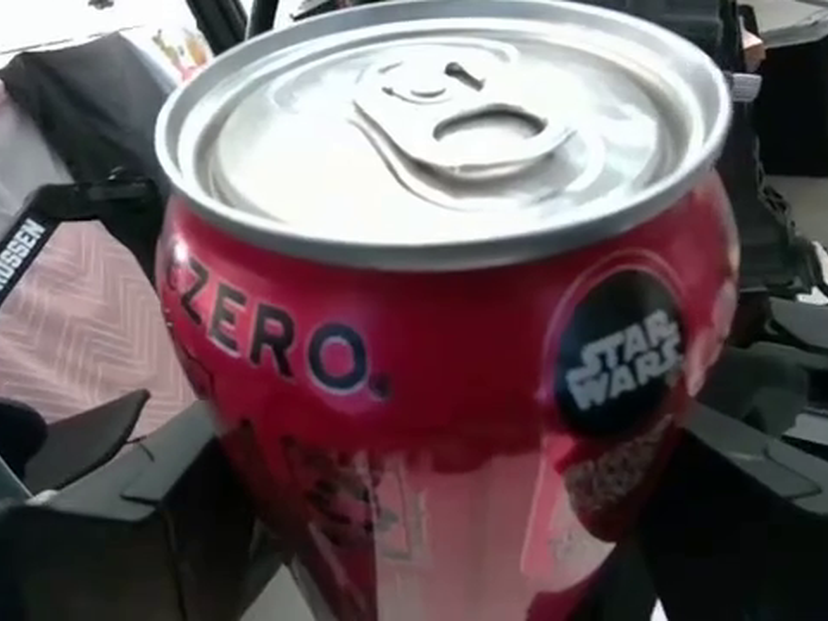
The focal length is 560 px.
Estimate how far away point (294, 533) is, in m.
0.077
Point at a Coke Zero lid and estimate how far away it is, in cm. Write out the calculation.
Location: (421, 135)
Edges: (157, 135), (723, 135)
Apparent size = 723 - 157 = 566 px
True size ~ 6.5 cm
Depth = focal length * true size / apparent size = 560 * 6.5 / 566 = 6.4 cm
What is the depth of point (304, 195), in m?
0.065
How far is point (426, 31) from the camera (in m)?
0.087
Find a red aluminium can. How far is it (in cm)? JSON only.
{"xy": [447, 252], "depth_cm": 5.3}
